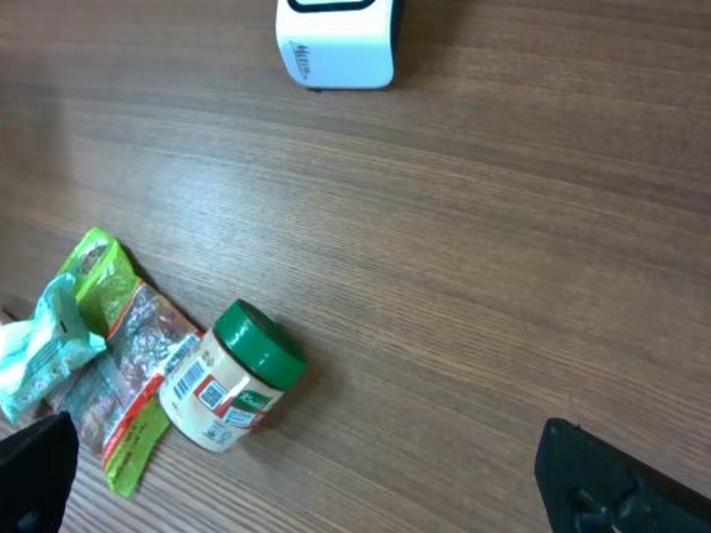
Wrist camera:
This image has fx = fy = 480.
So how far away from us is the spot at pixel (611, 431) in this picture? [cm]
30.0
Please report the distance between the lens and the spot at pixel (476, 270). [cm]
34.2
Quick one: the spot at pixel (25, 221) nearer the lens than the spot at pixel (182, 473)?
No.
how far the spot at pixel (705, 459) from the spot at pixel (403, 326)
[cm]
18.3
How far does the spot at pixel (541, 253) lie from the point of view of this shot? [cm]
33.5
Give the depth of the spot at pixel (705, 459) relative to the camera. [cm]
28.8
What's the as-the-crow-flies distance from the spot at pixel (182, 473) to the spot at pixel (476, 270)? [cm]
26.0
